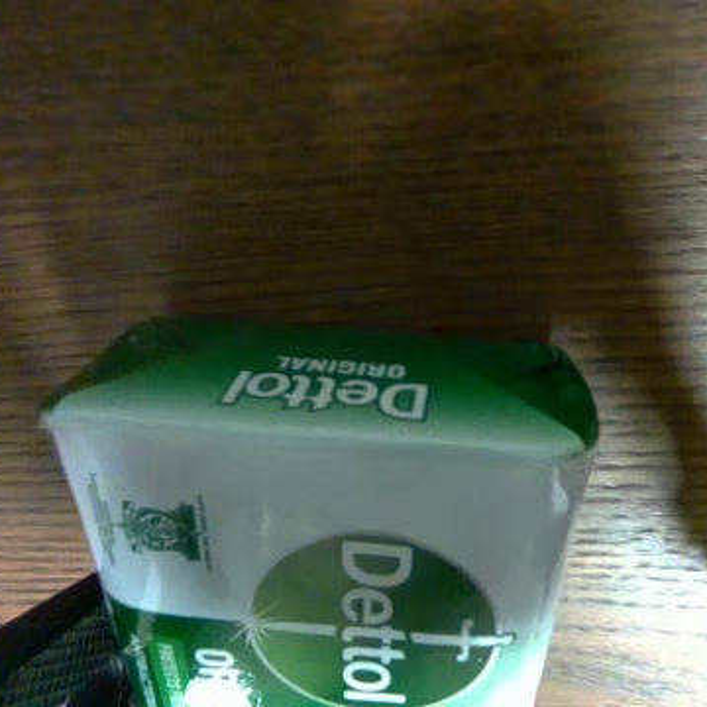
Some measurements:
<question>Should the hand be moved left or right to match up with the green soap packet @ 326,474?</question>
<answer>Left.</answer>
